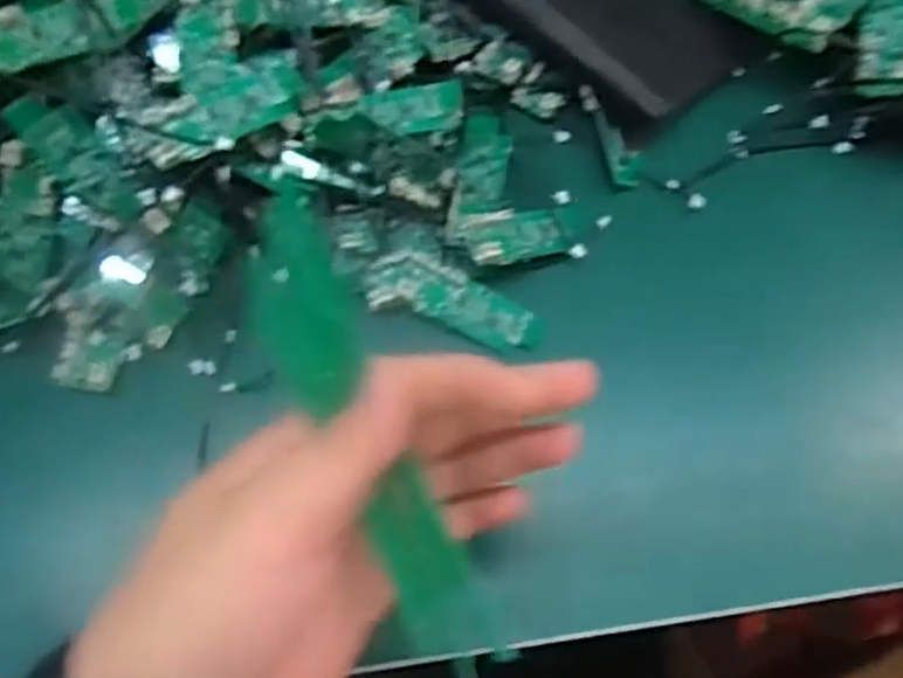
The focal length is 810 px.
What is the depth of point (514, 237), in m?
0.37
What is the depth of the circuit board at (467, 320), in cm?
36.5
